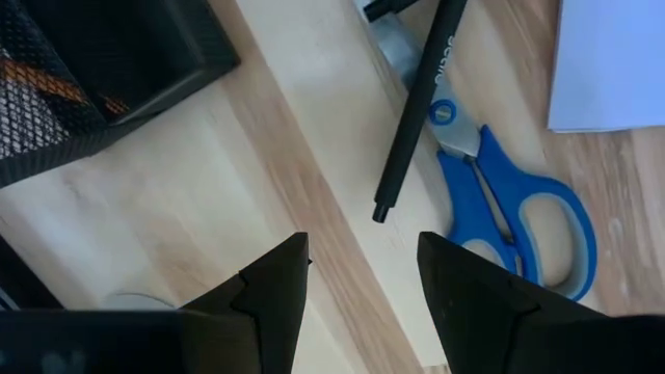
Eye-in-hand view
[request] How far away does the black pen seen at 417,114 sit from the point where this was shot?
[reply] ~13.7 centimetres
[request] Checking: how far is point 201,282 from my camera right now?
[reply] ~21.2 centimetres
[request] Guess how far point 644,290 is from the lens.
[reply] ~16.7 centimetres
